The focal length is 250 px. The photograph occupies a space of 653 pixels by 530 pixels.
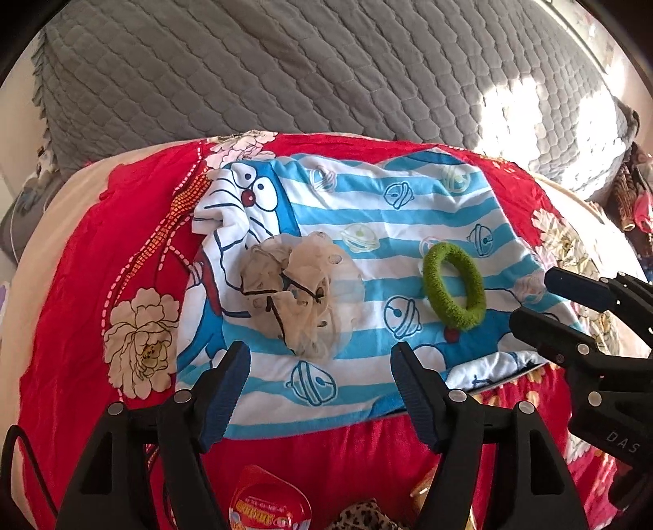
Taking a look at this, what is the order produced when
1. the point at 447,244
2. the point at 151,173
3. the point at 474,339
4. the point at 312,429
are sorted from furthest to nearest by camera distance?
1. the point at 151,173
2. the point at 447,244
3. the point at 474,339
4. the point at 312,429

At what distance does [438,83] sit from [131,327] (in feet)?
1.987

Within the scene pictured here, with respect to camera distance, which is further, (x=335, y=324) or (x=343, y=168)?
(x=343, y=168)

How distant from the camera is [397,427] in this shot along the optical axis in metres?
0.158

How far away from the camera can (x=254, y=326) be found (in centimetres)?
18.7

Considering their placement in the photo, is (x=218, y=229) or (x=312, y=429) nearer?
(x=312, y=429)

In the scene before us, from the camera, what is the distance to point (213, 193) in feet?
0.686

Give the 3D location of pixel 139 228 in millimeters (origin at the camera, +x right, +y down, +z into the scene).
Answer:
(-205, -57, 227)

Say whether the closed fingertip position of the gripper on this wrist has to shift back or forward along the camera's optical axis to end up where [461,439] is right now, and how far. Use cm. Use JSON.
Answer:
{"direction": "back", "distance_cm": 7.8}

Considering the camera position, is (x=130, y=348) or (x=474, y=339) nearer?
(x=130, y=348)

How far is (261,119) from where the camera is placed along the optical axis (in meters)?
0.389

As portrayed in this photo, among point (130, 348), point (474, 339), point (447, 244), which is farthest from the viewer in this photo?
point (447, 244)

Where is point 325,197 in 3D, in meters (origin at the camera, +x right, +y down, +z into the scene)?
(0.005, -0.086, 0.260)

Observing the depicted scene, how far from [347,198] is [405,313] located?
0.136m

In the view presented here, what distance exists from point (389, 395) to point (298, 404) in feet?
0.176

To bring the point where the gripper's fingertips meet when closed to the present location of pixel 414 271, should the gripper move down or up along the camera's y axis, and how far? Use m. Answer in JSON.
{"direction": "up", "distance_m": 0.041}

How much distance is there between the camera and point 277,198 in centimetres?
24.1

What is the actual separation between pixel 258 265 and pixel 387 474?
18.4cm

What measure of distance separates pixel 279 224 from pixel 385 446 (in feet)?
0.717

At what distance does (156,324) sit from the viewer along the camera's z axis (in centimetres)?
17.9

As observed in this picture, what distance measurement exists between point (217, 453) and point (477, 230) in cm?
33.5

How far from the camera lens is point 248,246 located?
201 millimetres

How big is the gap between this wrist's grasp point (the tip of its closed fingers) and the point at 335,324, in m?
0.043

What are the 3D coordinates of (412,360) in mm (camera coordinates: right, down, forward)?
(37, 33, 94)

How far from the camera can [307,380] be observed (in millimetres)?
161

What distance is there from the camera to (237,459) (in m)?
0.139

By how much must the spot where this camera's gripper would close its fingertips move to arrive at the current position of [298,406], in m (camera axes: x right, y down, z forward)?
(-0.013, 0.039, 0.003)
